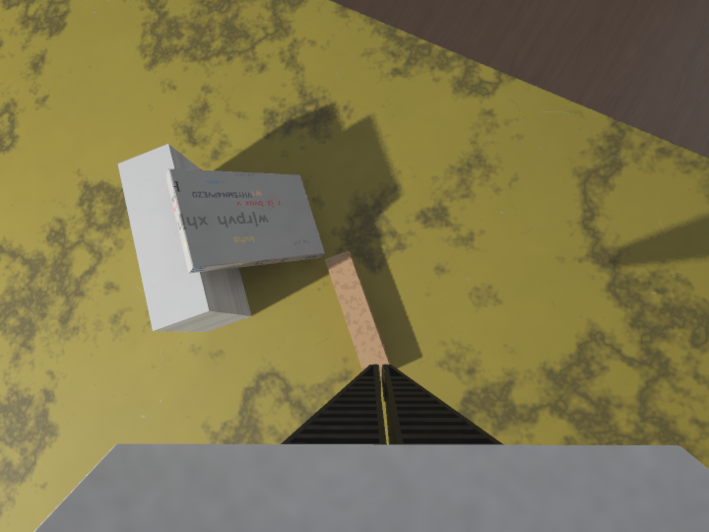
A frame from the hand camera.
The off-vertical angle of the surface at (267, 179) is 44°.
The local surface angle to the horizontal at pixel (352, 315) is 0°.
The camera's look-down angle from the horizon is 77°.
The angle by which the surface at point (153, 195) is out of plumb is 90°.
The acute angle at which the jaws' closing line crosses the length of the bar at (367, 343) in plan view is 71°.
